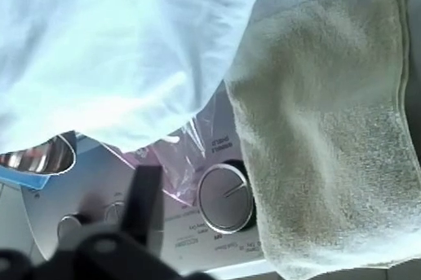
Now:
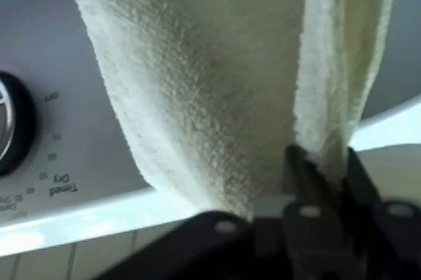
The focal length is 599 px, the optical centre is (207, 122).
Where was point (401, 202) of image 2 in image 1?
on the gripper
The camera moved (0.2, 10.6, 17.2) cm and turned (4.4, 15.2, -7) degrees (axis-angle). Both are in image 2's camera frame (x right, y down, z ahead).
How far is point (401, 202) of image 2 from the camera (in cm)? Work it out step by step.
Same point in image 1: it moves with the camera, so can't triangulate
Estimated depth ≈ 13.0 cm
